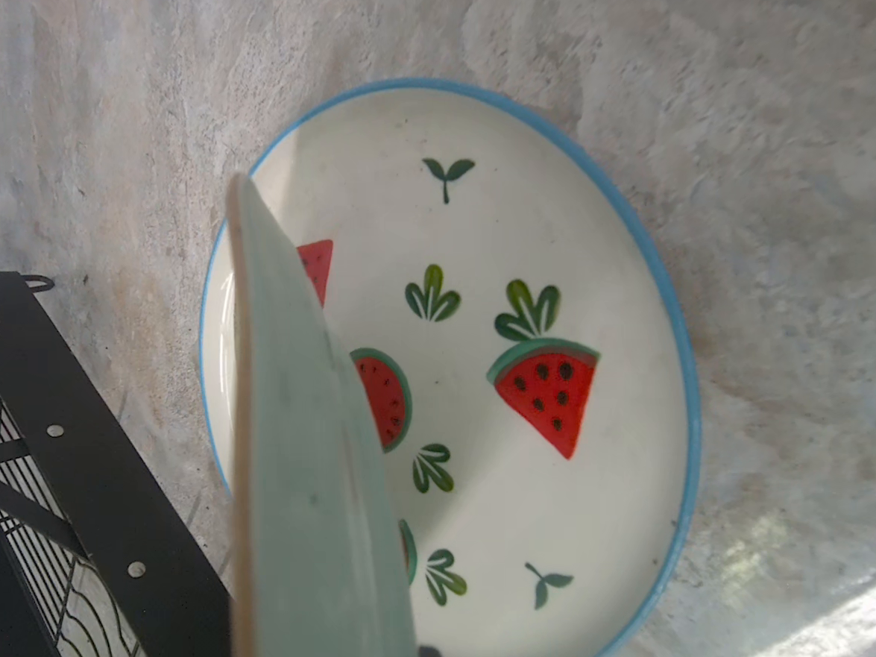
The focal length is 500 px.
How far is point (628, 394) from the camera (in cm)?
13.9
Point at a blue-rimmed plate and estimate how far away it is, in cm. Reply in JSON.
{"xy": [486, 270], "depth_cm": 16.1}
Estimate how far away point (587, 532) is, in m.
0.155
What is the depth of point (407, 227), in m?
0.176
